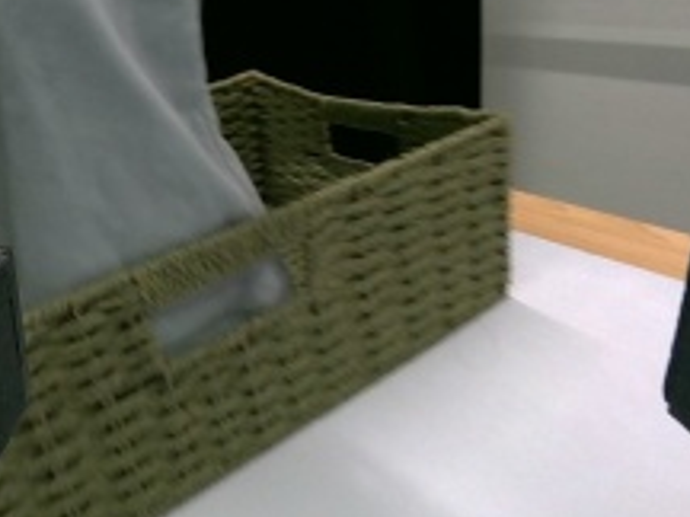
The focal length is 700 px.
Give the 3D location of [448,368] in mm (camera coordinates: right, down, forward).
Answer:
(56, 60, 388)

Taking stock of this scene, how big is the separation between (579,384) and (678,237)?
0.21 metres

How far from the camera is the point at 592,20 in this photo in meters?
1.48

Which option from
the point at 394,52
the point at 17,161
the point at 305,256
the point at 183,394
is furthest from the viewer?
the point at 394,52

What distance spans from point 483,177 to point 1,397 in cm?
33.3

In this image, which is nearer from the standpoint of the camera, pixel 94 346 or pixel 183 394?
pixel 94 346

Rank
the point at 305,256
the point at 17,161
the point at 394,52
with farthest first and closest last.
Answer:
the point at 394,52 > the point at 305,256 > the point at 17,161

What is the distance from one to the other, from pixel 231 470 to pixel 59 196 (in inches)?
6.08

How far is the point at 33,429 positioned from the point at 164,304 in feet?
0.23

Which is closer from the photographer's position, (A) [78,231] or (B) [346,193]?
(A) [78,231]

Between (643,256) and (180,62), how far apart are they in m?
0.35

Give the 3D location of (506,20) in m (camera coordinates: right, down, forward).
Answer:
(0.370, -0.551, 1.618)

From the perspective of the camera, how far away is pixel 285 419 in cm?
34.6

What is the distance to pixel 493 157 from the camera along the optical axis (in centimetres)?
39.0

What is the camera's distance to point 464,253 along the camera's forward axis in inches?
15.72

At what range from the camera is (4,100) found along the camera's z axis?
24.4cm

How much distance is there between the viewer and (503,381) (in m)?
0.38

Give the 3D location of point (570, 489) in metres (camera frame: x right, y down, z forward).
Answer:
(0.095, 0.098, 0.308)

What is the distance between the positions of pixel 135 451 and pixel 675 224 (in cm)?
148.7

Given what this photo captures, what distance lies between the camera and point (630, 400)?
13.87 inches

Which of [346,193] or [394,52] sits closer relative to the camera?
[346,193]

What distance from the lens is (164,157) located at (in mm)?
279

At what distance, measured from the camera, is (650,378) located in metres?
0.36
